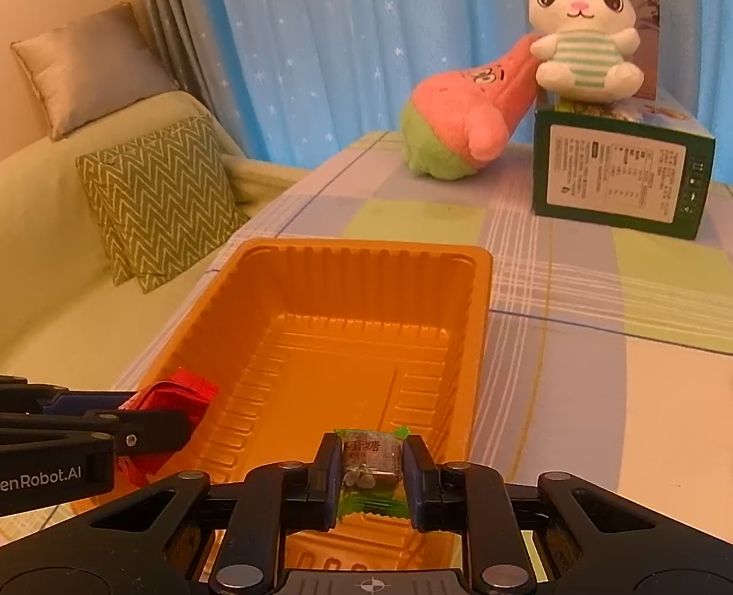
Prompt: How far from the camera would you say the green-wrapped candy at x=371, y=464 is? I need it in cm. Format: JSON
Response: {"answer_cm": 12.2}

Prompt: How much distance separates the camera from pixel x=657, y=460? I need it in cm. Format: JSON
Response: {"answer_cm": 24.4}

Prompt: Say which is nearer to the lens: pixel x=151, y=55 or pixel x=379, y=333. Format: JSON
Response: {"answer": "pixel x=379, y=333"}

